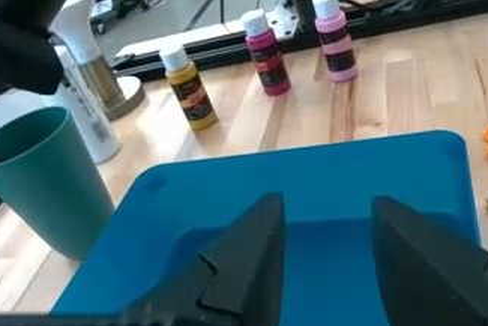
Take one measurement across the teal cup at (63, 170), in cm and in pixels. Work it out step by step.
Physical span: about 7.3 cm
Edge pixels: (20, 214), (87, 147)
Span in the image = sqrt((87 - 20)^2 + (214 - 147)^2) = 95 px
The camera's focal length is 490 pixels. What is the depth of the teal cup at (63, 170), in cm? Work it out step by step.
Depth = focal length * physical span / span in the image = 490 * 7.3 / 95 = 37.7 cm
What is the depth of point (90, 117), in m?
0.548
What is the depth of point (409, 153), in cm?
33.9
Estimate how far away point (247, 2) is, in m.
3.534
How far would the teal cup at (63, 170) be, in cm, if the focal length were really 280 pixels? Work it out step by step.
Depth = focal length * physical span / span in the image = 280 * 7.3 / 95 = 21.5 cm
